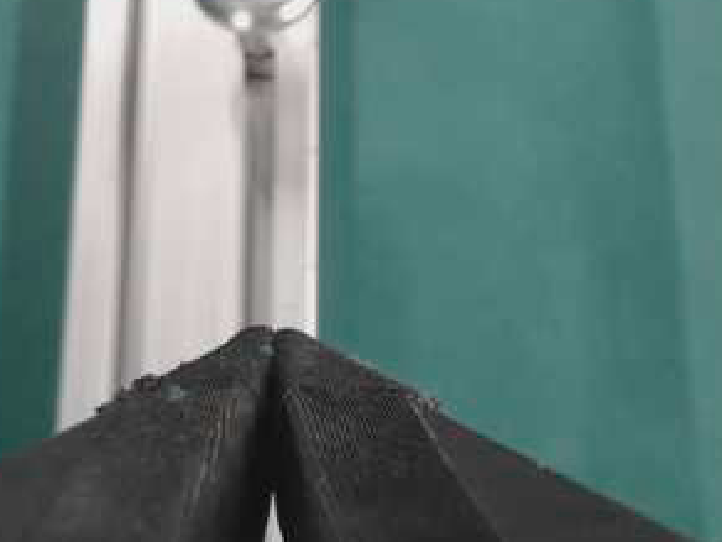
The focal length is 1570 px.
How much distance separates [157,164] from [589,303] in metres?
0.110

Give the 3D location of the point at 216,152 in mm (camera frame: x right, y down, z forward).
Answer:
(-36, -29, 387)

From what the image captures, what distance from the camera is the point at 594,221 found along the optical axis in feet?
1.292

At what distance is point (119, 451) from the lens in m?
0.084

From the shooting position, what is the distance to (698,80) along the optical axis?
0.415 m

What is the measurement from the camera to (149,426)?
90mm

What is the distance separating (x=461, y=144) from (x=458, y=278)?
38 millimetres

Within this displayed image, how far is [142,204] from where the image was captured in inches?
14.98

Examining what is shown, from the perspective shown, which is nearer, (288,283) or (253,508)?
(253,508)

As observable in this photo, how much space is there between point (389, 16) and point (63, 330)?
12.3 centimetres

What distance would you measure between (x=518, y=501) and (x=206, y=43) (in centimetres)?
33.6

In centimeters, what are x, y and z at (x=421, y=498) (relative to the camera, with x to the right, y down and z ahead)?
(0.3, 1.1, 7.7)

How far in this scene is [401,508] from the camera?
7.6 centimetres

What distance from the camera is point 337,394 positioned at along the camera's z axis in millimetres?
102

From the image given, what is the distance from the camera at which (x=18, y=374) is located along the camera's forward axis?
14.59 inches

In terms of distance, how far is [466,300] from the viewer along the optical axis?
382 millimetres

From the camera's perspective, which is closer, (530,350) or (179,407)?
(179,407)

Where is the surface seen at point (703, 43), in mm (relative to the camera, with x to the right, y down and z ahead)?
(90, -60, 421)

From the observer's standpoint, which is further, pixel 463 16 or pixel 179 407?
pixel 463 16

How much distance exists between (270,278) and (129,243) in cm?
3.5

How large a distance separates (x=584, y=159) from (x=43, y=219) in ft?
0.449
